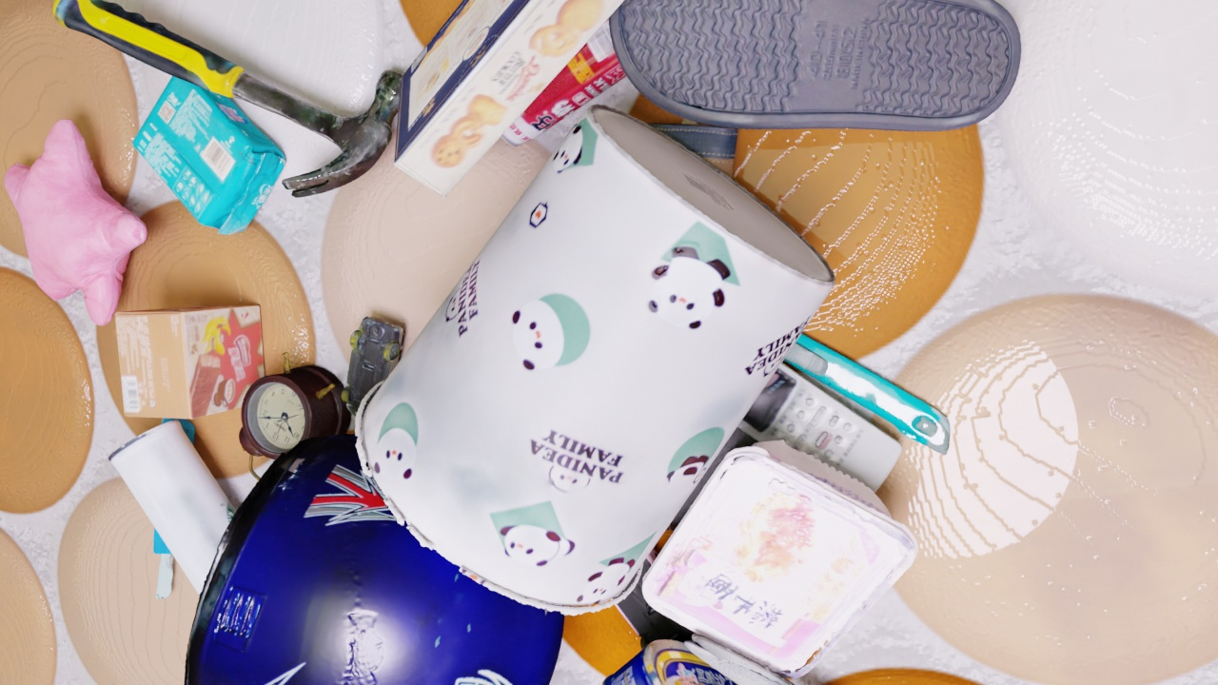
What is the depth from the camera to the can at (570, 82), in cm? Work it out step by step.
Edges: (609, 27), (506, 140)
True size parallel to the image plane ≈ 11.5 cm
Size in the image = √((609 - 506)² + (140 - 27)²) = 153 px
Focal length ≈ 870 px
Distance from the camera = focal length × true size / size in the image = 870 × 11.5 / 153 = 65.4 cm
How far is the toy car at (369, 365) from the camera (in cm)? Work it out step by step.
Edges: (369, 317), (354, 414)
True size parallel to the image plane ≈ 8.6 cm
Size in the image = √((369 - 354)² + (414 - 317)²) = 98 px
Distance from the camera = focal length × true size / size in the image = 870 × 8.6 / 98 = 76.3 cm
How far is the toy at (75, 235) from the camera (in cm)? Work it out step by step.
Edges: (10, 166), (114, 314)
True size parallel to the image plane ≈ 17.4 cm
Size in the image = √((114 - 10)² + (314 - 166)²) = 181 px
Distance from the camera = focal length × true size / size in the image = 870 × 17.4 / 181 = 83.6 cm
